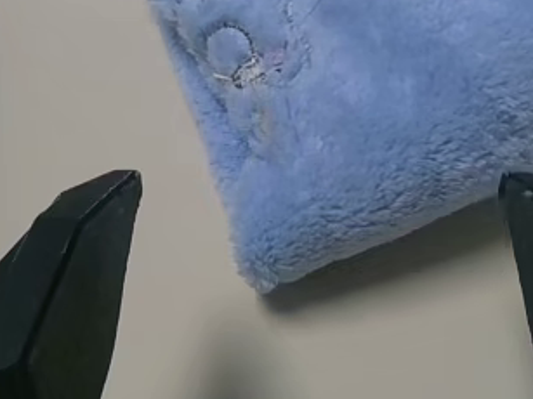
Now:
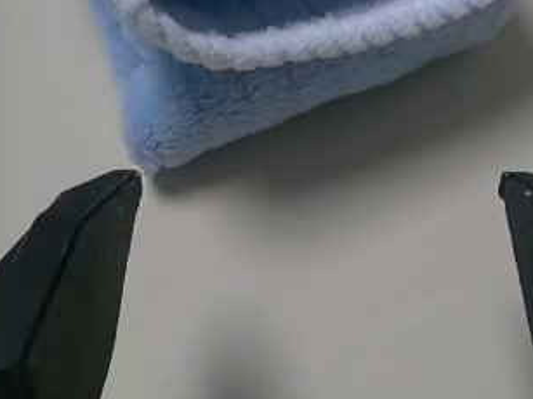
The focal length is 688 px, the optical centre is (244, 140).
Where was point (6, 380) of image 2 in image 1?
on the gripper
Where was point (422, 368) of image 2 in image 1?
out of view
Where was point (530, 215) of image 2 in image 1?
on the gripper
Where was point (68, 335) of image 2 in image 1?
on the gripper
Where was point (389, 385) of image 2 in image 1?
out of view
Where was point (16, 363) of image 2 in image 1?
on the gripper
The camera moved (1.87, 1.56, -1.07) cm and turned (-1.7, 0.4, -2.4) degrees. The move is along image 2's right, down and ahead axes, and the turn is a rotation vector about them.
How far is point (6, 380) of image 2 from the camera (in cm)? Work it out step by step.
Match in image 1: it moves with the camera, so can't triangulate
Depth ≈ 7.5 cm
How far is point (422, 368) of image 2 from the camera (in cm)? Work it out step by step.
Match in image 1: out of view, so can't triangulate
Depth ≈ 14.2 cm
